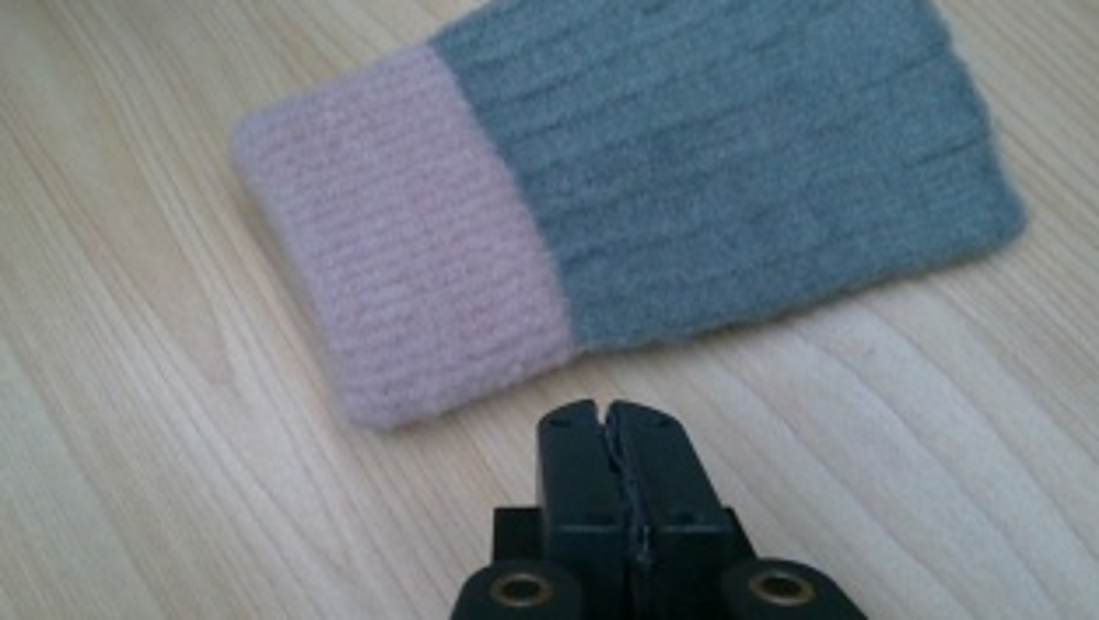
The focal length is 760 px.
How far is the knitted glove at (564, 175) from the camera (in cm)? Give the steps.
Real span ≈ 16.0 cm
Edge pixels: (291, 256), (956, 61)
Span in the image = √((956 - 291)² + (256 - 61)²) = 693 px
Depth = focal length × real span / span in the image = 760 × 16.0 / 693 = 17.5 cm
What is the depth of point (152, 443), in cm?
17.1
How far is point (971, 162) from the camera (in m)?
0.168
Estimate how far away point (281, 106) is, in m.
0.185
